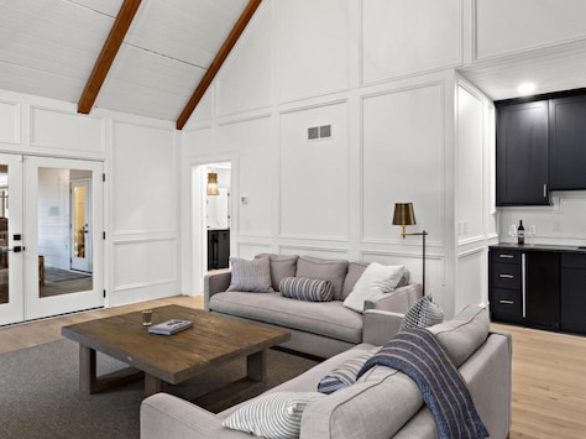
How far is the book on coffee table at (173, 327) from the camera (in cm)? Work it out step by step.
Edge pixels: (150, 333), (190, 320)
Actual size ~ 31.0 cm
Size in the image = sqrt((190 - 150)**2 + (333 - 320)**2) = 42 px
Focal length ~ 420 px
Distance = focal length * actual size / size in the image = 420 * 31.0 / 42 = 310.0 cm
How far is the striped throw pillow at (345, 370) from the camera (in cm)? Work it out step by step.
Edge pixels: (317, 391), (381, 347)
Actual size ~ 31.0 cm
Size in the image = sqrt((381 - 317)**2 + (391 - 347)**2) = 78 px
Distance = focal length * actual size / size in the image = 420 * 31.0 / 78 = 166.9 cm
